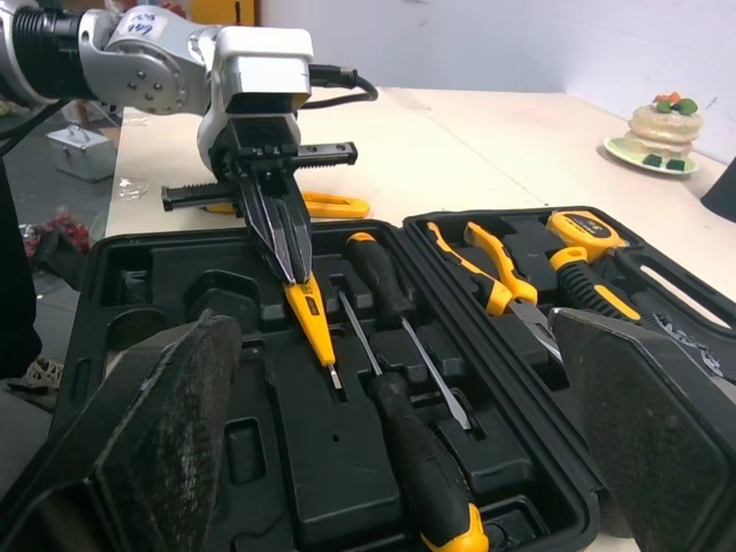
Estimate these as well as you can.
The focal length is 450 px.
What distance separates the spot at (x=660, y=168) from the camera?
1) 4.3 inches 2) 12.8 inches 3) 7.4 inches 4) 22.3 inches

4

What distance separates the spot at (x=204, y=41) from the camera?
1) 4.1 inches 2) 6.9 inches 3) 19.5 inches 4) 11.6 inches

4

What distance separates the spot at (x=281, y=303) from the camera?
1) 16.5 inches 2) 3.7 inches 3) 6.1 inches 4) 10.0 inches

4

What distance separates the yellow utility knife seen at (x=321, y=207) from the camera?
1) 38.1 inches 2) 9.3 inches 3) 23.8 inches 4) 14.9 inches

4

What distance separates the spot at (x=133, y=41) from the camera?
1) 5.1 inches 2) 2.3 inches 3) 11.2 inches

3

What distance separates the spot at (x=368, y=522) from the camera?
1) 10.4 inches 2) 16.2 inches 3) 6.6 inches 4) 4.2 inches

3

